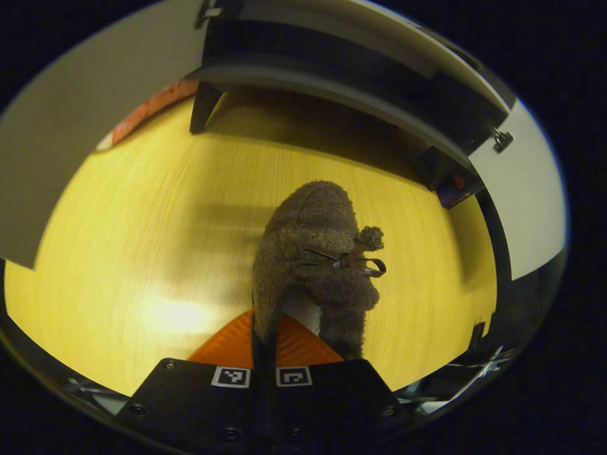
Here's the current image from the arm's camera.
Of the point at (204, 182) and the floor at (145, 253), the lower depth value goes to the floor at (145, 253).
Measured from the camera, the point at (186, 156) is 9.4 inches away.
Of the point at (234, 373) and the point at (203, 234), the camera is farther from the point at (203, 234).
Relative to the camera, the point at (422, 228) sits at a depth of 12.8 inches.
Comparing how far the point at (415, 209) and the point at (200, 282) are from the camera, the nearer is the point at (200, 282).
